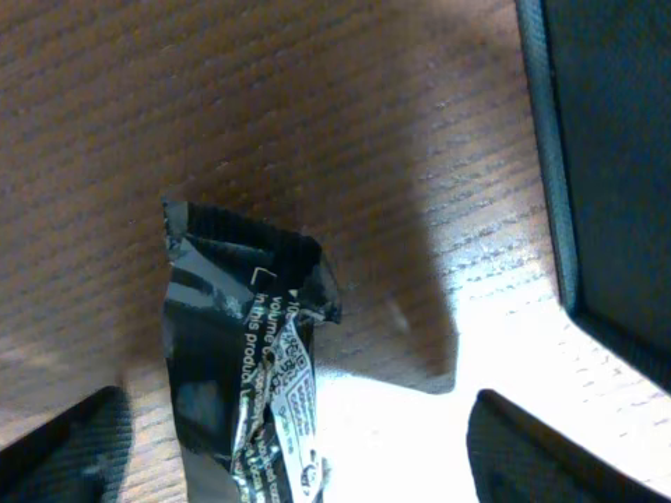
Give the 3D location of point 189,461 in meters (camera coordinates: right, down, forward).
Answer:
(-0.025, 0.036, 0.075)

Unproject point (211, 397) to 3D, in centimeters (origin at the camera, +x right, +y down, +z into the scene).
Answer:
(-2.0, 2.3, 7.0)

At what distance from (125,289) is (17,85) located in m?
0.041

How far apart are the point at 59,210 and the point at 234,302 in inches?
1.62

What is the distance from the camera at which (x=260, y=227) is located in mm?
69

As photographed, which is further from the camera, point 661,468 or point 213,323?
point 661,468

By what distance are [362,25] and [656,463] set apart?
0.127m

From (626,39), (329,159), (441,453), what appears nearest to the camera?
(626,39)

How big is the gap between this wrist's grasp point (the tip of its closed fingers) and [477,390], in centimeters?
4.3

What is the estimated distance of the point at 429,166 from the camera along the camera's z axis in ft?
0.290

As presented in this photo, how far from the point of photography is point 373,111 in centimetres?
8.4

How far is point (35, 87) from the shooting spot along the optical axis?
7.3cm

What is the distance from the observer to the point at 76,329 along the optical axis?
8.8cm

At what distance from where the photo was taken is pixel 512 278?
0.098 m

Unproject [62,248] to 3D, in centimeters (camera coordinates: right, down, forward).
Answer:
(-5.2, -0.1, 8.2)

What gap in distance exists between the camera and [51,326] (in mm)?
87

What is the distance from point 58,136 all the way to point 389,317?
7.3 cm

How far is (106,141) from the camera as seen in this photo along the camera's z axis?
7.8 cm

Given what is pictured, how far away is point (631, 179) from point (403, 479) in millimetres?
82

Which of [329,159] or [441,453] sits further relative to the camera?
[441,453]

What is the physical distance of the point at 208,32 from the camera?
0.247 feet

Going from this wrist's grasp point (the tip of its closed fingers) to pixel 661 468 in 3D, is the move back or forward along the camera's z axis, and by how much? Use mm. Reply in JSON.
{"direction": "forward", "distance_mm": 27}

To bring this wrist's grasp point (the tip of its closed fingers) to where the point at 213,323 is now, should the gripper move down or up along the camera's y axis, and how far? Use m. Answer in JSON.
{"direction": "up", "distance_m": 0.023}

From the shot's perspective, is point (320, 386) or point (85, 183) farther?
point (320, 386)

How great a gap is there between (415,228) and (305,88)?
34 mm

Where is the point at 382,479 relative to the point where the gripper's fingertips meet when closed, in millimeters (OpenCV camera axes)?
(20, 21, 16)

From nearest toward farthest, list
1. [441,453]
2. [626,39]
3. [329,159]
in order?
[626,39] < [329,159] < [441,453]
